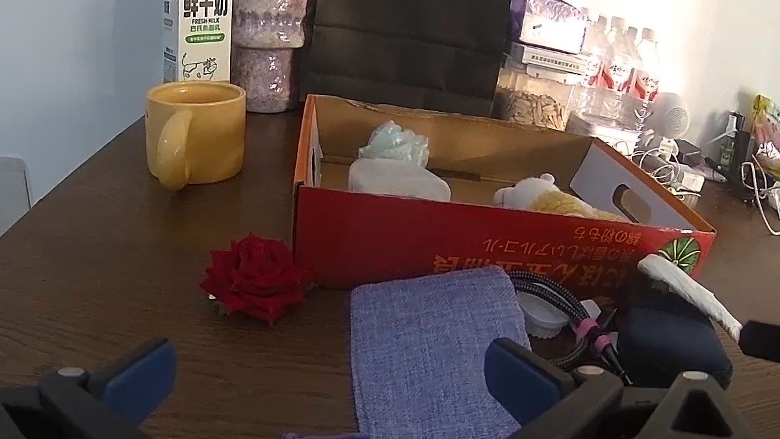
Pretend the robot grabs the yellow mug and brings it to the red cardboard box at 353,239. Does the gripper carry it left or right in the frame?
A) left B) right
B) right
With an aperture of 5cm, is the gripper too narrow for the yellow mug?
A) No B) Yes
B) Yes
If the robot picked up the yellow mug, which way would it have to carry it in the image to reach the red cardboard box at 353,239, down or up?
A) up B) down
B) down
